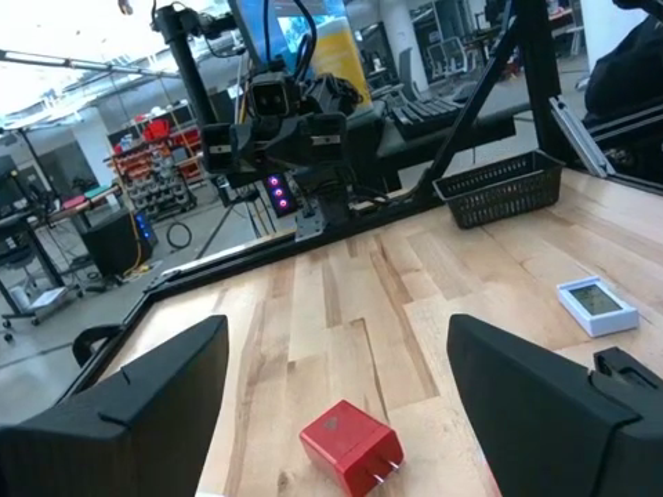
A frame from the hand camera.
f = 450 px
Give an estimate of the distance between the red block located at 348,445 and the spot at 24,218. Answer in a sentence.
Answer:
The 3D distance between the red block located at 348,445 and the spot at 24,218 comes to 466.3 centimetres.
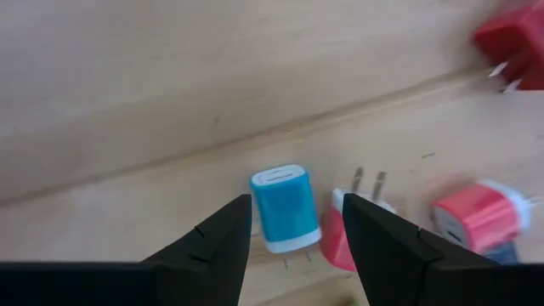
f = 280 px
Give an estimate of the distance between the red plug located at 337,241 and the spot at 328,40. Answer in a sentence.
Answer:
The 3D distance between the red plug located at 337,241 and the spot at 328,40 comes to 10.0 centimetres.
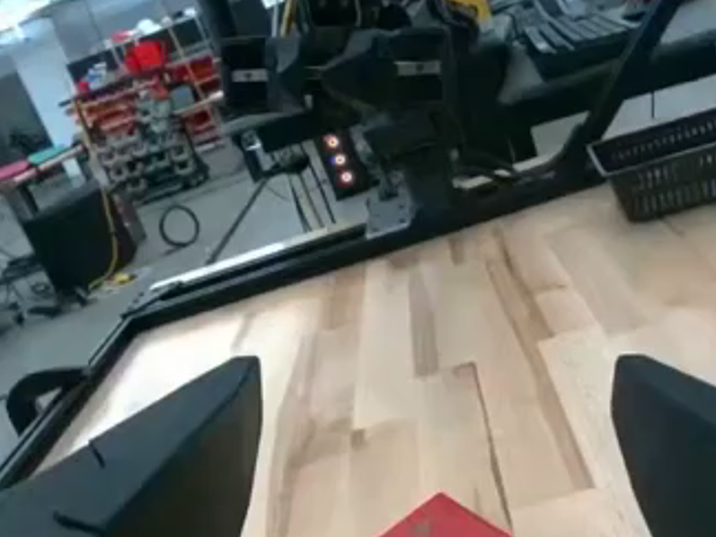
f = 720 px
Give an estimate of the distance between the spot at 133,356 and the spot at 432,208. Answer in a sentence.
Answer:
The 3D distance between the spot at 133,356 and the spot at 432,208 comes to 34.4 centimetres.
